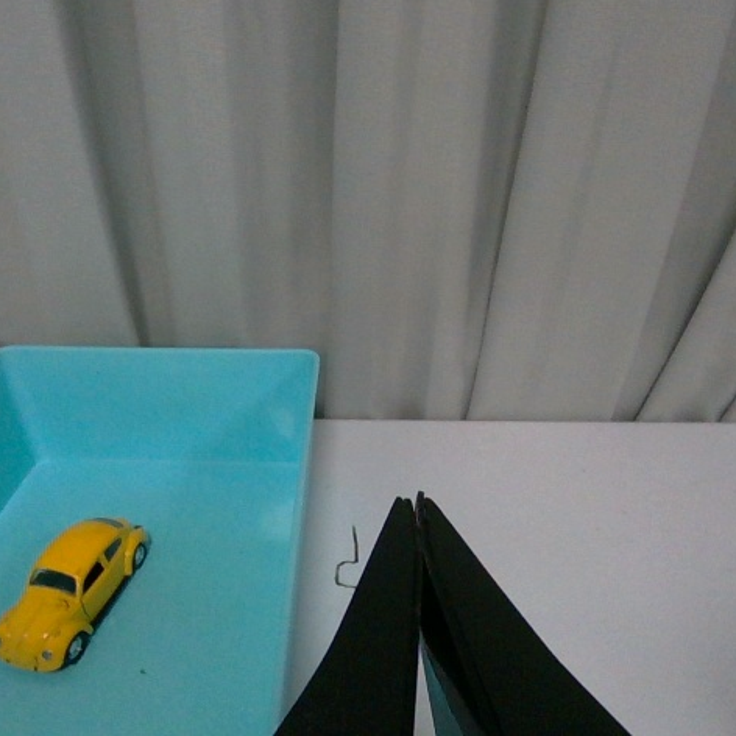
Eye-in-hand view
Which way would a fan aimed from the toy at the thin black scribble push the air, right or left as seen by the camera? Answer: right
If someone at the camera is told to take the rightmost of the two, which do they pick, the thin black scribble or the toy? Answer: the thin black scribble
